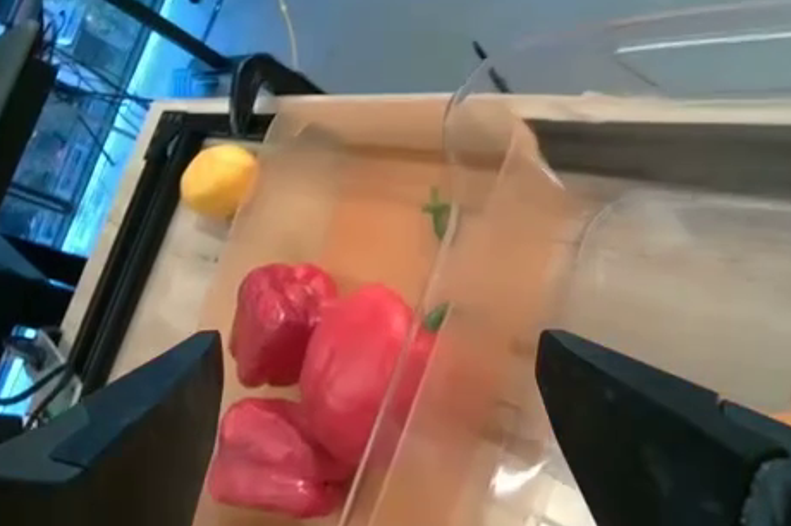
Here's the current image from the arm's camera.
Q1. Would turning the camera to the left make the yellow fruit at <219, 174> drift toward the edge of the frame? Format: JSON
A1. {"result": "no"}

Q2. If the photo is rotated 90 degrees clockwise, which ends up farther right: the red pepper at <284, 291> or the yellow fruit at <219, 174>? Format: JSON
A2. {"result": "the yellow fruit"}

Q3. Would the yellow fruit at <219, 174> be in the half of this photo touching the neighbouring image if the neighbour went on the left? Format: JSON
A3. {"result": "yes"}

